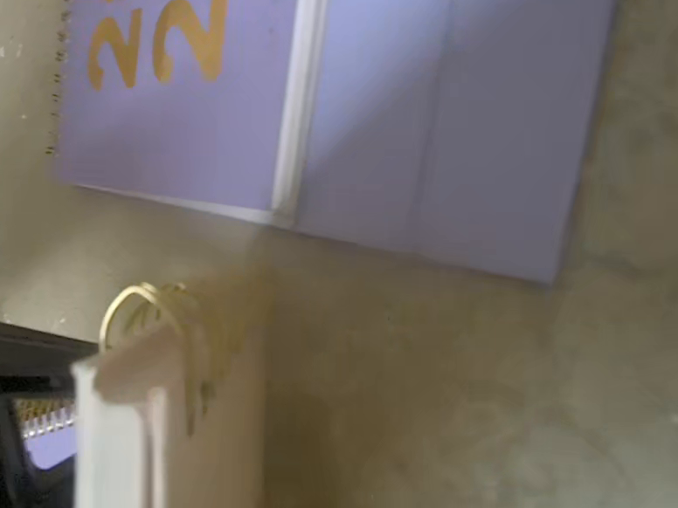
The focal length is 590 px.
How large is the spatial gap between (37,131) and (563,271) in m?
0.255

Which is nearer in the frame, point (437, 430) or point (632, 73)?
point (632, 73)

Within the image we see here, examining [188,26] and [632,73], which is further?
[188,26]

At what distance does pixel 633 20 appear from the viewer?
15.6 cm

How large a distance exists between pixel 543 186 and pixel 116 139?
0.506 feet

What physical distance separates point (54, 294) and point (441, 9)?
8.57 inches

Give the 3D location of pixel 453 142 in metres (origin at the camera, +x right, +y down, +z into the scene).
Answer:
(0.027, -0.027, 0.172)

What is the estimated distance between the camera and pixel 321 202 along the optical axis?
0.191 meters

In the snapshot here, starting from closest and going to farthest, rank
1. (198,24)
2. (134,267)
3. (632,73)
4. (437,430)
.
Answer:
(632,73)
(437,430)
(198,24)
(134,267)

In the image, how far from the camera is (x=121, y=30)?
0.229 metres

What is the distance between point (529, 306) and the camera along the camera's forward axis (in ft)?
0.550

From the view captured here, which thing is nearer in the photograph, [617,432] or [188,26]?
[617,432]

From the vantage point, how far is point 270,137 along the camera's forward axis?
19.2cm

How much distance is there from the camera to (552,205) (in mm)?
162

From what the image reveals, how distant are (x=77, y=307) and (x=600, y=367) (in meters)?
0.215

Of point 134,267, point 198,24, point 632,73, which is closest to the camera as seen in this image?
point 632,73

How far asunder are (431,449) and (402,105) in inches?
3.56

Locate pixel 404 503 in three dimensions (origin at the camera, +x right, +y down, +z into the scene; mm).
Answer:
(16, 68, 184)

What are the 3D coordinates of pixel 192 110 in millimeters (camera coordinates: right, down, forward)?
(-53, -49, 208)

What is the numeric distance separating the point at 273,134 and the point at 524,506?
0.117 m

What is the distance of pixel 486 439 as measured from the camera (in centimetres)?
17.3

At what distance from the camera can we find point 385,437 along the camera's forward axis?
0.615 ft

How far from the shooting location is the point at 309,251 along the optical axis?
20.0cm
